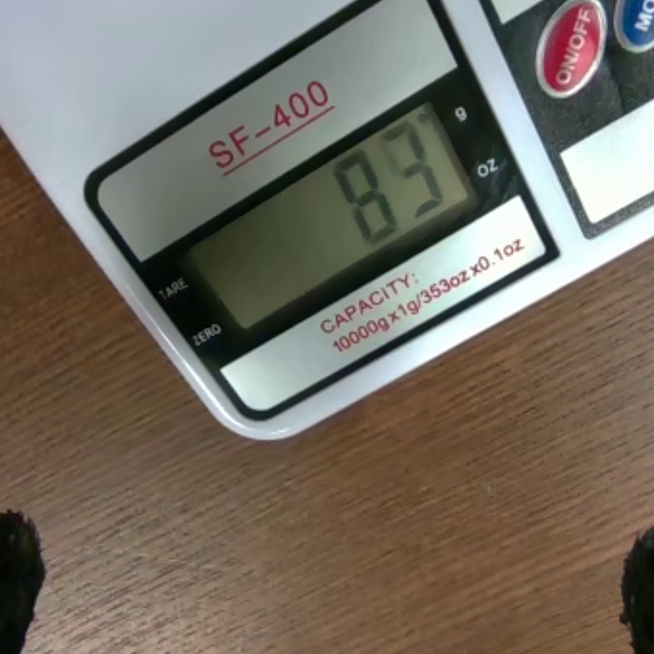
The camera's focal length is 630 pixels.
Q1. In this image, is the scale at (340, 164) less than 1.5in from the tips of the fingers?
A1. Nope

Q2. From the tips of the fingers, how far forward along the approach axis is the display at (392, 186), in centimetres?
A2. Roughly 4.1cm

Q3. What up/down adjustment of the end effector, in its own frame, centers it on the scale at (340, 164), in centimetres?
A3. Up: 5.1cm

